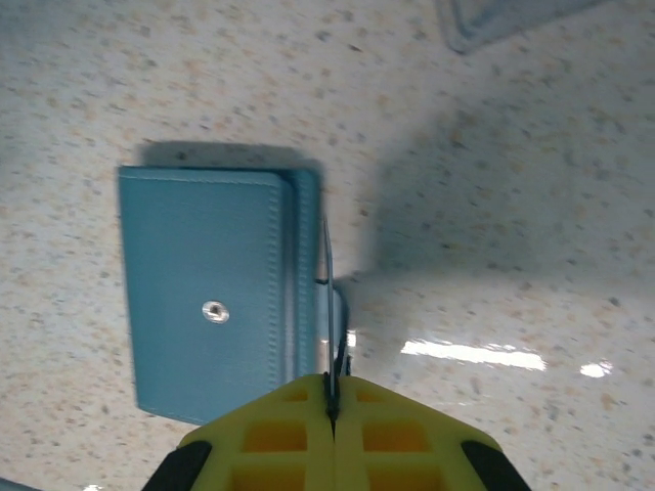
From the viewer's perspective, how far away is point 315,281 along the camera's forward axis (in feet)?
0.481

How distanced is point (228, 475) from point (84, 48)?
178 millimetres

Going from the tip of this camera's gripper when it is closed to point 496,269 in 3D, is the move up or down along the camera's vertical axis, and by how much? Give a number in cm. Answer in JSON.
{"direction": "up", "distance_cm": 2.8}

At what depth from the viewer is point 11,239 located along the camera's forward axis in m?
0.197

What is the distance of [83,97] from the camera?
167 millimetres

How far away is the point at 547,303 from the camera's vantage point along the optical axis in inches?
5.15

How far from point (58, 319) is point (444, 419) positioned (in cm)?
20.2

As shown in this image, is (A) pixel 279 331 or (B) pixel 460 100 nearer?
(B) pixel 460 100

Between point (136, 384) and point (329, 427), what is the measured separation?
139 millimetres

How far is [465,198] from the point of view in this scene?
5.18 inches

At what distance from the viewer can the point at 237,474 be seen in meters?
0.057

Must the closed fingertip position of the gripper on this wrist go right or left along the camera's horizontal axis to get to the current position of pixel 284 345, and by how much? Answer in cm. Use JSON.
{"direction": "left", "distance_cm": 1.8}

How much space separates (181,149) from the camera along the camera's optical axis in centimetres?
15.8

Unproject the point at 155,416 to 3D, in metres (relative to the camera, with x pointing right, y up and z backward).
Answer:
(-0.085, -0.081, -0.193)

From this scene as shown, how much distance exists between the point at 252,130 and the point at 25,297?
154mm

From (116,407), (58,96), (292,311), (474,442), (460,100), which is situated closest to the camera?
(474,442)

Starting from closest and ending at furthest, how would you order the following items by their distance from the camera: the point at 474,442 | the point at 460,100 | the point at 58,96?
the point at 474,442 < the point at 460,100 < the point at 58,96

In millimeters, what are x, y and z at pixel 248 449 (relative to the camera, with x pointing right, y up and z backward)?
(-14, -34, -68)

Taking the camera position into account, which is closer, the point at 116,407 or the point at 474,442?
the point at 474,442

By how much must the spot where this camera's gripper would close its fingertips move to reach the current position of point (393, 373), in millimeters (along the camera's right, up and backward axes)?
(23, -12, -59)

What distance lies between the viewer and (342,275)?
0.149 meters

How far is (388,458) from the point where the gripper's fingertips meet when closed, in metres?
0.037

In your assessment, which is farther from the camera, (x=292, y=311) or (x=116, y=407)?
(x=116, y=407)

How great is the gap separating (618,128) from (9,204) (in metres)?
0.252

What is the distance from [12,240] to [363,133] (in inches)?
7.19

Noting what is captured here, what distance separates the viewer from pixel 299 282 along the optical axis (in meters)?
0.145

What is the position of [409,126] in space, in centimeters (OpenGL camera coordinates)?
(2.7, 4.1, -13.2)
